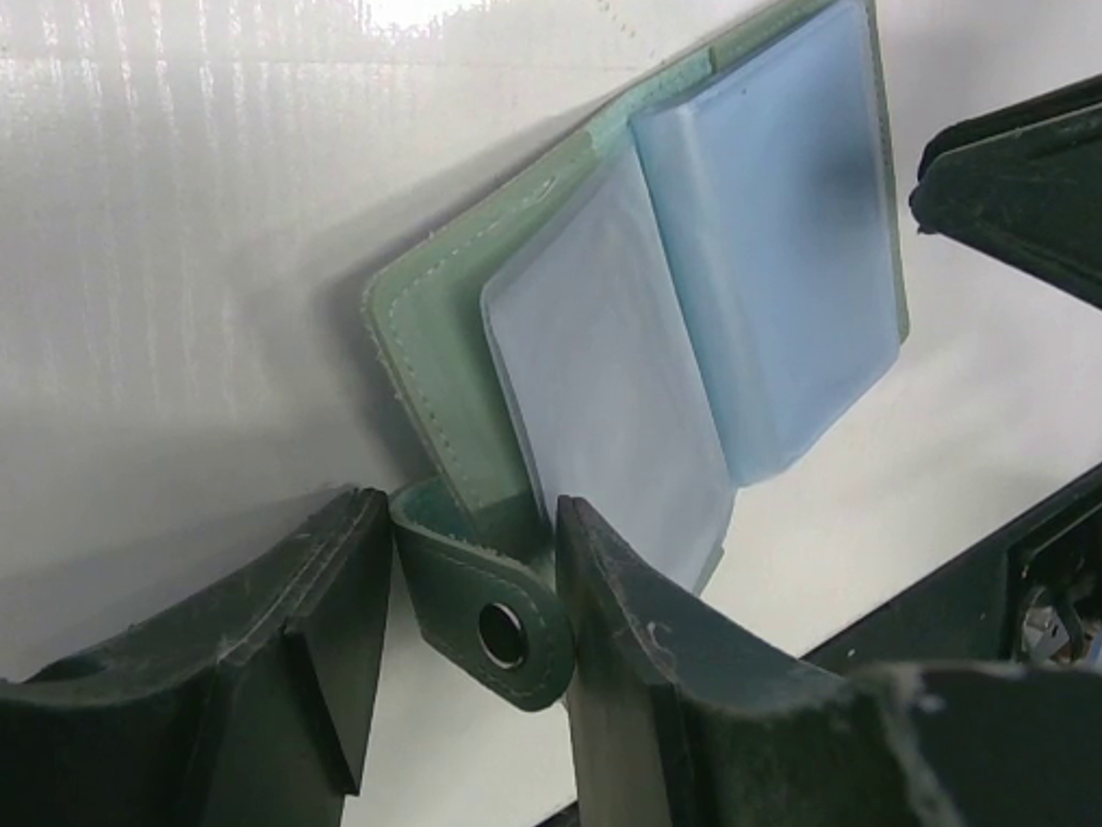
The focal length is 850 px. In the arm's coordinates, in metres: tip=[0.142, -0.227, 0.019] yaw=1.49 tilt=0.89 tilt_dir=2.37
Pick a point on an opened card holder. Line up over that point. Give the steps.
Opened card holder: at (658, 317)
Spot straight below the gripper: (467, 504)
Gap right in the image ≈ 0.048 m
Gap up in the image ≈ 0.029 m
Image right, in the arm's axes = (cos(yaw), sin(yaw)) = (cos(1.49), sin(1.49)) = (0.081, 0.997)
Image up, in the arm's axes = (-sin(yaw), cos(yaw)) = (-0.997, 0.081)
Move = gap right × image right + gap up × image up = 0.048 × (0.081, 0.997) + 0.029 × (-0.997, 0.081) = (-0.025, 0.050) m
New position = tip + move = (0.142, -0.227) + (-0.025, 0.050) = (0.117, -0.177) m
Distance to move = √((-0.025)² + 0.050²) = 0.056 m
Already lined up (within 0.02 m)? 0.056 ≥ 0.02, so no
